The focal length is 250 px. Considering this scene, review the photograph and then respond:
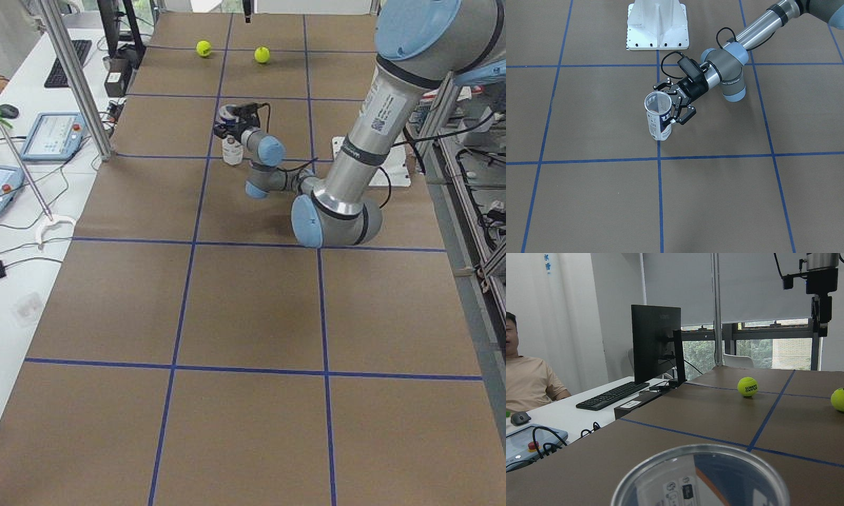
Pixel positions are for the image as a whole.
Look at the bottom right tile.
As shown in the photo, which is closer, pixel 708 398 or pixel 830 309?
pixel 830 309

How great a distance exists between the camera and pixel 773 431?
1.956 feet

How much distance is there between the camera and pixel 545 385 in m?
1.545

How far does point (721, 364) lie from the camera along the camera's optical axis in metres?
1.366

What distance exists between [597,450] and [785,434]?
442 millimetres

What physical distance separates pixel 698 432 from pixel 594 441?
10.36 inches

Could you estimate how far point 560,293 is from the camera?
6.860ft

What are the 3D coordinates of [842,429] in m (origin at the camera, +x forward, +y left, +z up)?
(0.583, -0.401, -0.117)

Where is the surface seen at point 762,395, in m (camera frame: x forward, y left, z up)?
(0.859, -0.304, -0.053)

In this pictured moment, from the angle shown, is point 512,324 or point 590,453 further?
point 512,324

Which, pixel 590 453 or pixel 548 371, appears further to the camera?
pixel 548 371

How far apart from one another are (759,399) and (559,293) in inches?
77.58

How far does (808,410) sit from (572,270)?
6.712 feet

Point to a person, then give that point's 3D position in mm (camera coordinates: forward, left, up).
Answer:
(526,379), at (1449, 877, 5)

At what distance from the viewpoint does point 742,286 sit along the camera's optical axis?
201.4 centimetres

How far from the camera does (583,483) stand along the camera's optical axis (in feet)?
1.491

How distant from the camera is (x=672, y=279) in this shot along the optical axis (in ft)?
7.388

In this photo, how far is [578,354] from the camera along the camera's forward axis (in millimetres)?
2197
